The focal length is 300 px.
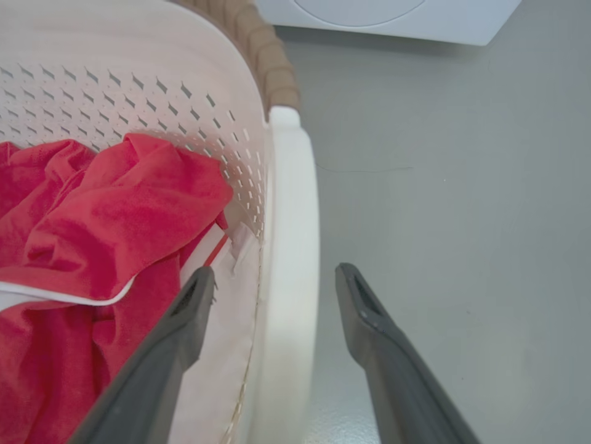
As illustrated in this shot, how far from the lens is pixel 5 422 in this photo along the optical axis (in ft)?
0.38

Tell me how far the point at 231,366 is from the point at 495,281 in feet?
0.62

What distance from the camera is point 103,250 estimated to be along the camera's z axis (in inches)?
5.21

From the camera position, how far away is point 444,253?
8.93 inches

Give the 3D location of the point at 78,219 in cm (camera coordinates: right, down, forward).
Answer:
(-10.0, -0.1, 13.1)

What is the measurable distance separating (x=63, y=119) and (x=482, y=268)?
293 mm

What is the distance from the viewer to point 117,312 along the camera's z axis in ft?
0.44

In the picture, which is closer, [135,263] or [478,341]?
[135,263]

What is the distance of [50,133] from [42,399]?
15.3cm

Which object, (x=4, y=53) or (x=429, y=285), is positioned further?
(x=429, y=285)

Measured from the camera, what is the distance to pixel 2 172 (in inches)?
7.52

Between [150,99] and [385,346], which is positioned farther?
[150,99]

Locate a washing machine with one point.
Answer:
[387,15]

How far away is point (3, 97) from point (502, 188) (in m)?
0.33

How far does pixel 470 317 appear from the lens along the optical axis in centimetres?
21.6

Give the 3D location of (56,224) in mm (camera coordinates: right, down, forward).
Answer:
(-112, 1, 132)

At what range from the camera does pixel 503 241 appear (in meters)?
0.23

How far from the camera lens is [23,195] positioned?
0.20m
